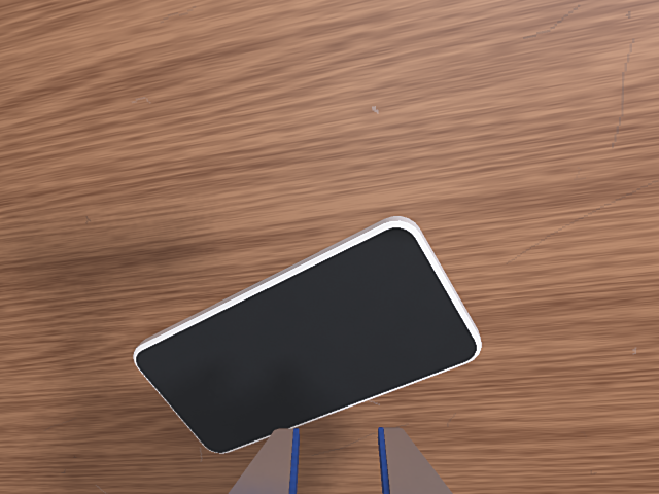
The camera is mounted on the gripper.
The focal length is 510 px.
the phone seen at [313, 339] depth (from camera) = 22 centimeters
measured depth of the point at [422, 368] = 22 centimeters
distance the phone seen at [313, 339] to the point at [658, 222] = 14 centimeters
direct distance the point at [422, 368]–the point at [438, 471] = 7 centimeters
more distant of the point at [632, 233] / the point at [438, 471] = the point at [438, 471]
